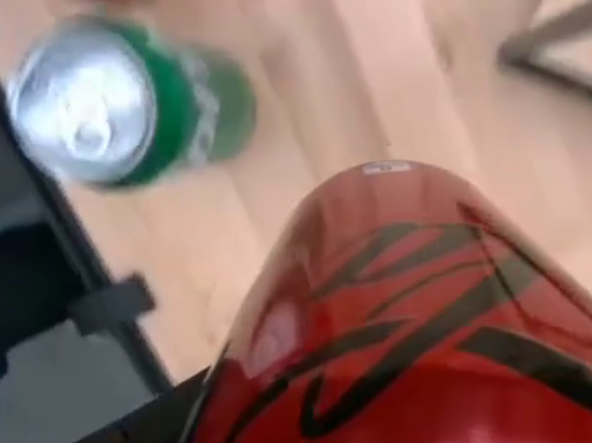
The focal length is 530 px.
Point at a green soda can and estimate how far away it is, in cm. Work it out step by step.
Position in the image: (130, 102)
Endpoints: (119, 184), (143, 28)
Size in the image = √((143 - 119)² + (184 - 28)²) = 158 px
Actual size ≈ 5.7 cm
Distance = focal length × actual size / size in the image = 530 × 5.7 / 158 = 19.1 cm
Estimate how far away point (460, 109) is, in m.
0.286
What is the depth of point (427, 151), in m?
0.294
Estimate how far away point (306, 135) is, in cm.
29.8
